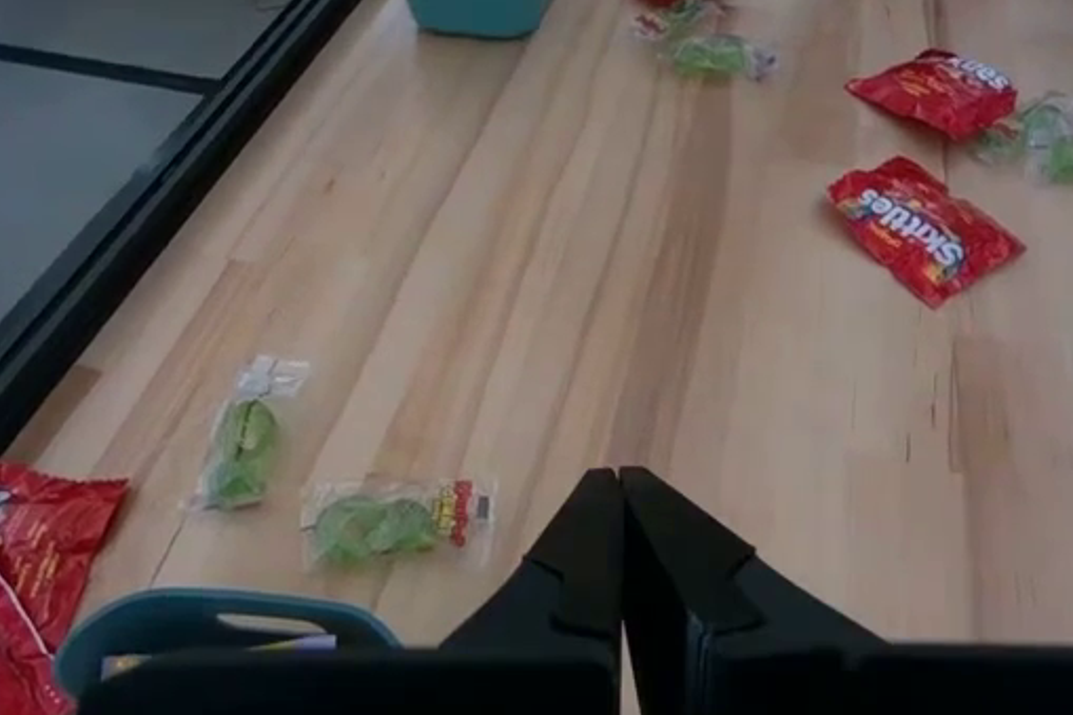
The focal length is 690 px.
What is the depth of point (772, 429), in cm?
28.4
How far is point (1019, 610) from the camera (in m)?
0.241
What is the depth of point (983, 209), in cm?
34.9
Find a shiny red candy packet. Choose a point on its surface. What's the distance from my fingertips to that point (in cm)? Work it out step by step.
Where the fingertips would meet: at (607, 501), depth ≈ 11.0 cm
Shiny red candy packet: at (926, 235), depth ≈ 32.7 cm
Ahead = object depth − fingertip depth = 32.7 − 11.0 = 21.7 cm
Right of the fingertips ≈ 17.4 cm
Down from the fingertips ≈ -9.0 cm
Total distance = √(ahead² + right² + down²) = √(21.7² + 17.4² + (-9.0)²) = 29.2 cm
